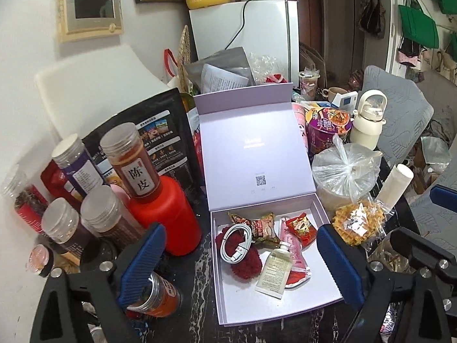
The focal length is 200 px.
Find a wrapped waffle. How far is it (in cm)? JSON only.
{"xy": [357, 224], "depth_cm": 33.3}
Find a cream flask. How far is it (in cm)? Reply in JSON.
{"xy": [368, 122], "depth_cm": 46.6}
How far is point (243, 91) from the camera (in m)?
0.411
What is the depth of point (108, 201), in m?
0.210
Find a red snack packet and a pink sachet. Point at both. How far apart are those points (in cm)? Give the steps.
Red snack packet: at (301, 227), depth ≈ 36.2 cm
Pink sachet: at (294, 246), depth ≈ 35.6 cm
Difference across the image ≈ 4.0 cm
Depth difference = 36.2 − 35.6 = 0.6 cm
Distance = √(difference across the image² + depth difference²) = √(4.0² + 0.6²) = 4.0 cm
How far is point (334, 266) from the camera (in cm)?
8.5
